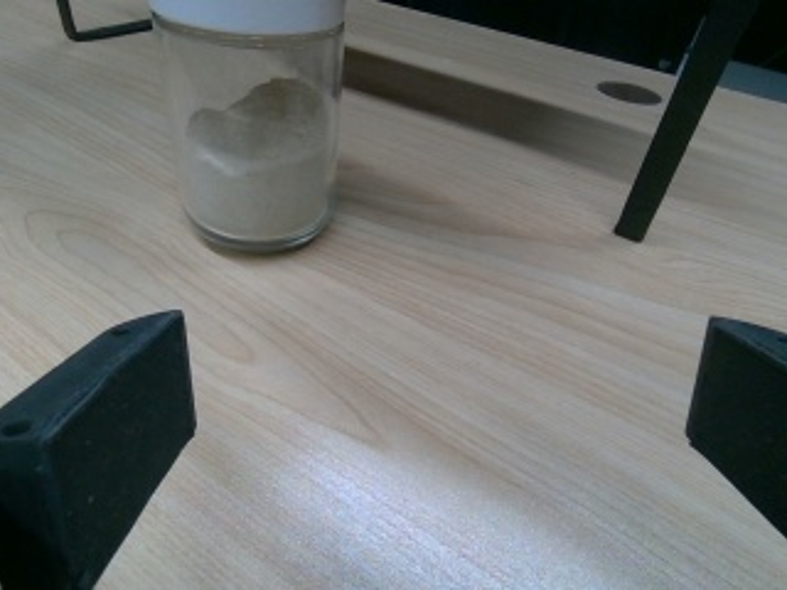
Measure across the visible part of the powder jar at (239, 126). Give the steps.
Actual size ≈ 4.8 cm
Edges: (175, 126), (338, 126)
Size in pixels = 338 - 175 = 163 px
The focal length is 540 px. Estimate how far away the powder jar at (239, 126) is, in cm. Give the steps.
Depth = focal length · actual size / size in pixels = 540 · 4.8 / 163 = 15.9 cm
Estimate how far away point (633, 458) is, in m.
0.133
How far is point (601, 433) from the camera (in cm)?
13.8
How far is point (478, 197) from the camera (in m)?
0.226
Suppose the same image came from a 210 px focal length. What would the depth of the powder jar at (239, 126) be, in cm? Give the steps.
Depth = focal length · actual size / size in pixels = 210 · 4.8 / 163 = 6.2 cm
